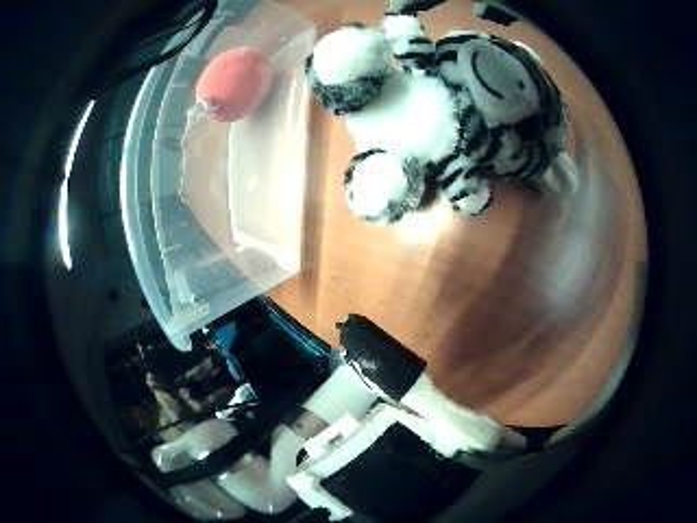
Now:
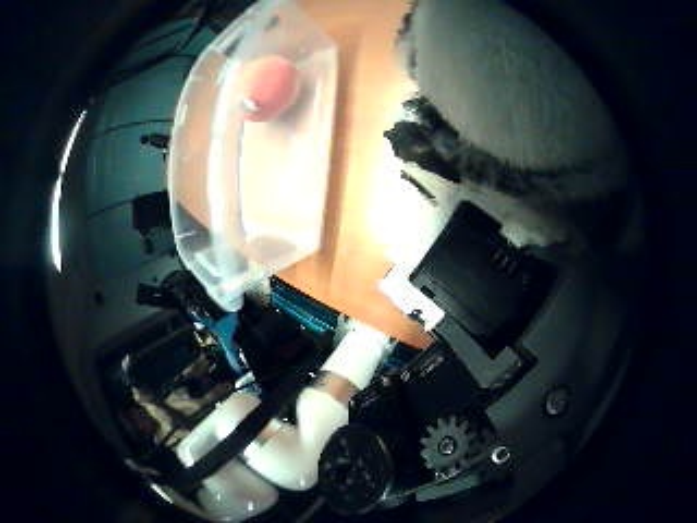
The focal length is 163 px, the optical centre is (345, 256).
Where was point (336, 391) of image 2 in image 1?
[312, 434]
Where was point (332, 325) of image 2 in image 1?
[326, 351]
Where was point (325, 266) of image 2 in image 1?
[309, 289]
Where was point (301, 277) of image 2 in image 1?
[288, 299]
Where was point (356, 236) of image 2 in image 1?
[340, 259]
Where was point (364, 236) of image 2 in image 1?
[351, 260]
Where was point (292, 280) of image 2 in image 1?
[280, 300]
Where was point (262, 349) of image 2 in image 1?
[260, 366]
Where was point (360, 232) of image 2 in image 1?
[345, 254]
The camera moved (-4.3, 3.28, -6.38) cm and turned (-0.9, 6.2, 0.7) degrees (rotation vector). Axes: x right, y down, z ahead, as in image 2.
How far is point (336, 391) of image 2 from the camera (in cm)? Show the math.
In image 1: (312, 434)
Lens distortion: too large to triangulate
Estimated depth ≈ 21.4 cm
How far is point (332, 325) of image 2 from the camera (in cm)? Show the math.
In image 1: (326, 351)
Lens distortion: too large to triangulate
Estimated depth ≈ 39.8 cm
